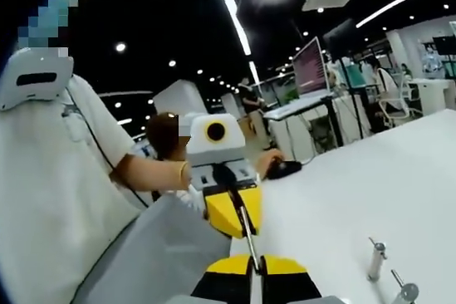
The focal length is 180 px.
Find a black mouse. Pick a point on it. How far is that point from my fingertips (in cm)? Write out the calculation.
Where the fingertips would meet: pixel (257, 258), depth ≈ 12.5 cm
Black mouse: pixel (279, 169), depth ≈ 52.2 cm
Forward = object depth - fingertip depth = 52.2 - 12.5 = 39.7 cm
Right of the fingertips ≈ 7.8 cm
Down from the fingertips ≈ -8.7 cm
Total distance = sqrt(forward^2 + right^2 + down^2) = sqrt(39.7^2 + 7.8^2 + (-8.7)^2) = 41.4 cm
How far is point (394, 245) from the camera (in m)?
0.174
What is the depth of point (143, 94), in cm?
316.1
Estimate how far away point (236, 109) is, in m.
4.813
